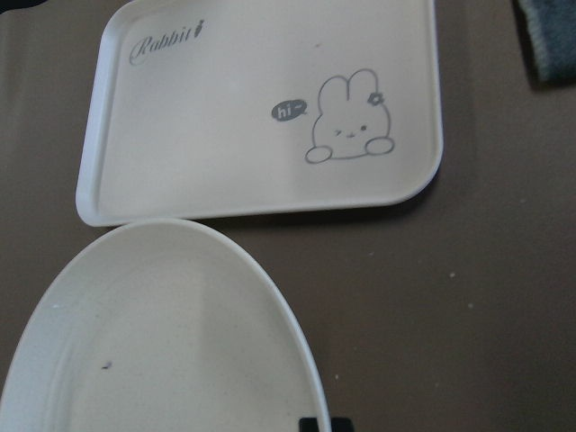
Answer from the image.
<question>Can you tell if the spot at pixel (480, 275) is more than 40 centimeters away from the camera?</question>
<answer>no</answer>
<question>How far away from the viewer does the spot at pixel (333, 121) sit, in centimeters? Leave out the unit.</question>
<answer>28.4</answer>
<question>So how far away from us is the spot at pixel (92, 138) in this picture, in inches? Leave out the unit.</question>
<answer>15.3</answer>
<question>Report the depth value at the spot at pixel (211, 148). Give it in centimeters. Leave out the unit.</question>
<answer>32.8</answer>
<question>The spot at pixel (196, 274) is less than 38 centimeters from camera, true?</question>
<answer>yes</answer>
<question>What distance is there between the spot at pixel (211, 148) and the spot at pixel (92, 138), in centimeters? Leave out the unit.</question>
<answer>13.8</answer>
